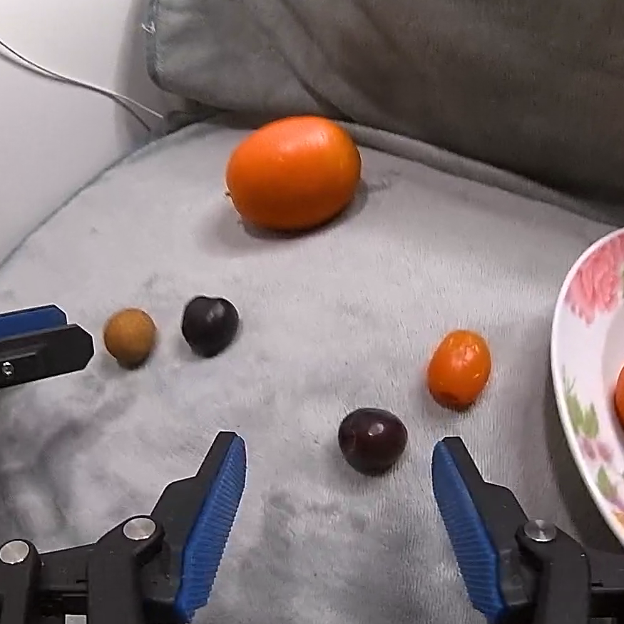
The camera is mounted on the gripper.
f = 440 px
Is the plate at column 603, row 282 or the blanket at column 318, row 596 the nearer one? the blanket
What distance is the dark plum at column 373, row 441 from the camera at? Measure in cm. about 14.2cm
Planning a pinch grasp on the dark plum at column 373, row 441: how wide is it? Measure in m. about 0.024m
